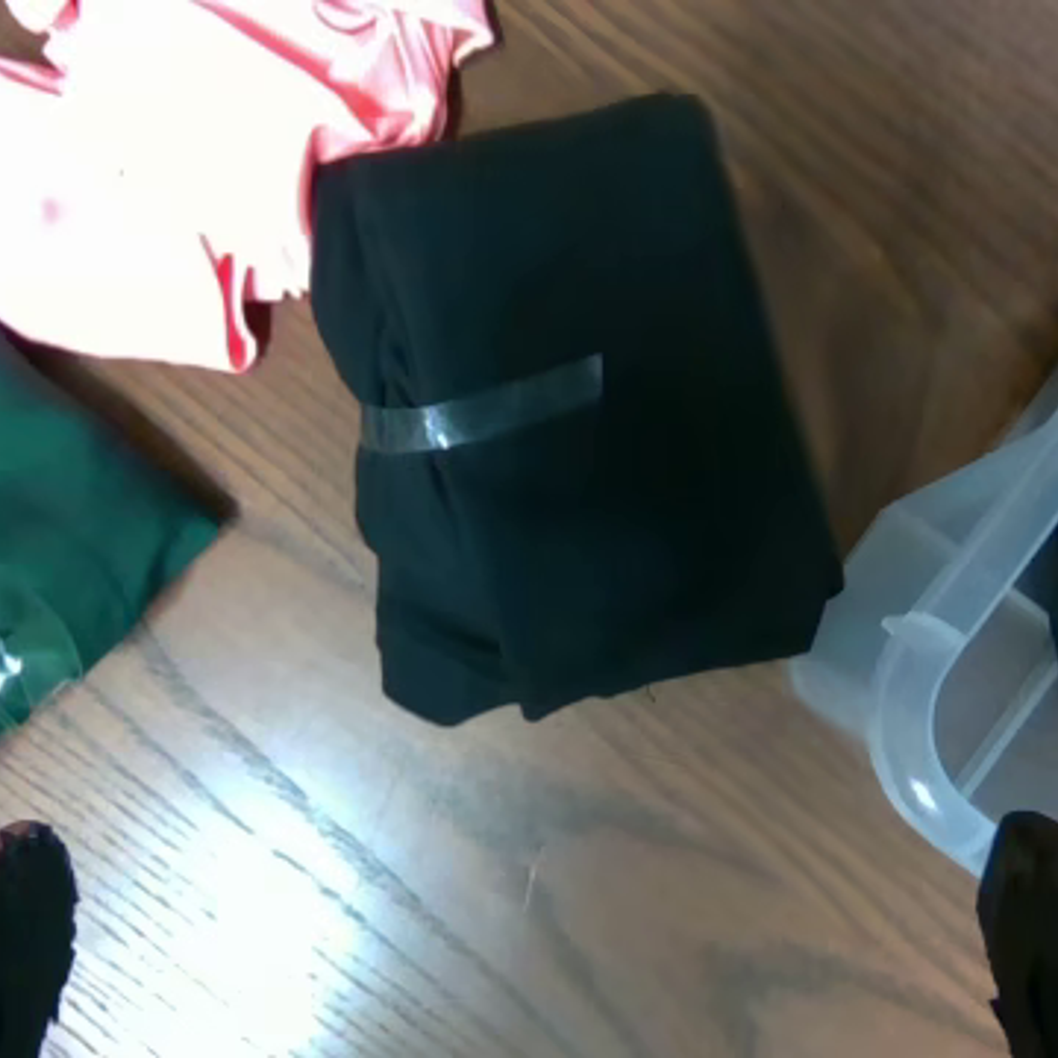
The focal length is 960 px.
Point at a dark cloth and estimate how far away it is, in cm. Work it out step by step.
Pixel: (601, 545)
Endpoints: (508, 130), (625, 688)
Span in the image = √((625 - 508)² + (688 - 130)²) = 570 px
Actual span ≈ 16.4 cm
Distance = focal length · actual span / span in the image = 960 · 16.4 / 570 = 27.6 cm
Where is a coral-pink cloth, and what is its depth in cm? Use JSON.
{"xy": [124, 160], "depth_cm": 29.0}
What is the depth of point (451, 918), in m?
0.305
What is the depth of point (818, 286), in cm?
32.1
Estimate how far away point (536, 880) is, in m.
0.307
